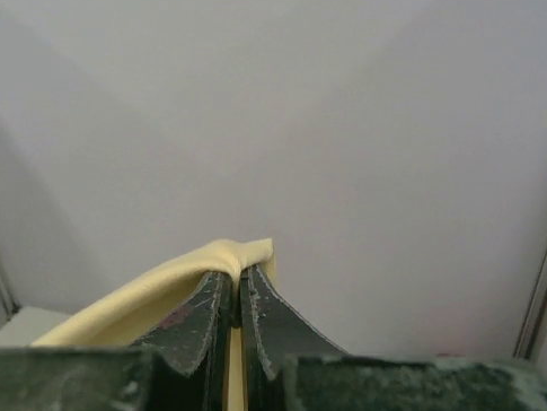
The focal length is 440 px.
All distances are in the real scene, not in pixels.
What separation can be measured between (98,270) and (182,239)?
0.254 metres

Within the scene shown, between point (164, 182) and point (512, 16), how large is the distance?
0.636 meters

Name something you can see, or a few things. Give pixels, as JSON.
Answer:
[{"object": "cloth", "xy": [148, 296]}]

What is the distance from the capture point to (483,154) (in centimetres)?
71.4

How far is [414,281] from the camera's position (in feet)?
2.792

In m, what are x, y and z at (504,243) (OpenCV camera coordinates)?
(0.396, 0.065, 0.776)

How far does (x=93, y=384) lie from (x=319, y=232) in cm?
81.9

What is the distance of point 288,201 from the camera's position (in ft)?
2.718

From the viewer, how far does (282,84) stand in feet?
2.387

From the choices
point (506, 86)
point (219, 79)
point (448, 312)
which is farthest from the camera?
point (448, 312)

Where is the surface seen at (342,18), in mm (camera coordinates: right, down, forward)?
(102, -279, 663)

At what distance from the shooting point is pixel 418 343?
917 mm

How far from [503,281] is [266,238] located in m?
0.437

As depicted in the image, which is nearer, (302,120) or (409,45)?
(409,45)

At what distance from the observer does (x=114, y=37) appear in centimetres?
74.9

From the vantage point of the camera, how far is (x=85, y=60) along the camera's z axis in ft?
2.560

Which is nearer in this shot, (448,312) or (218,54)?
(218,54)

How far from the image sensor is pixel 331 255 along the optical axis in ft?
2.831
